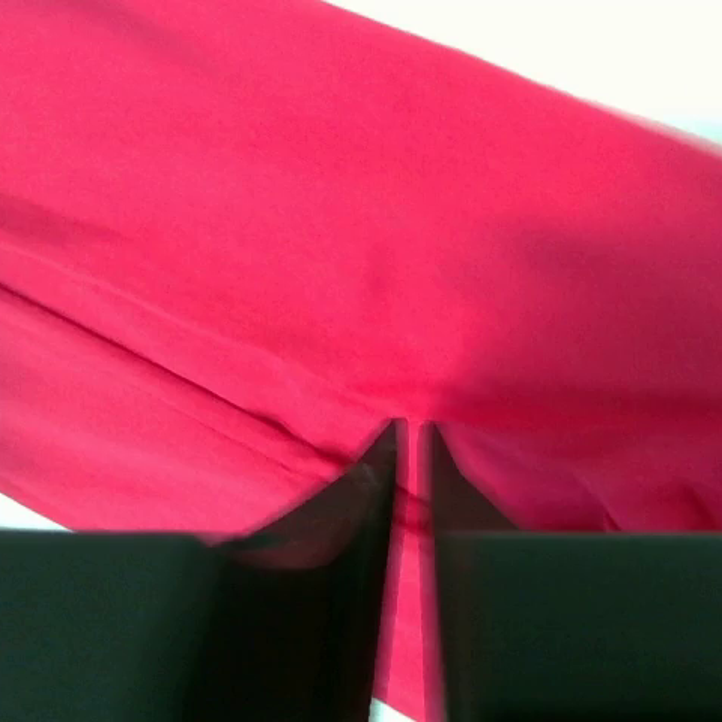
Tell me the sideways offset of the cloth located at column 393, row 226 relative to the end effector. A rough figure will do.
left: 6 millimeters
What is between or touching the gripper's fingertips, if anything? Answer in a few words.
Pinkish-red fabric
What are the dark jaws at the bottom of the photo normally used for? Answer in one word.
Gripping
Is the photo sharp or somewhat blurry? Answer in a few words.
Somewhat blurry
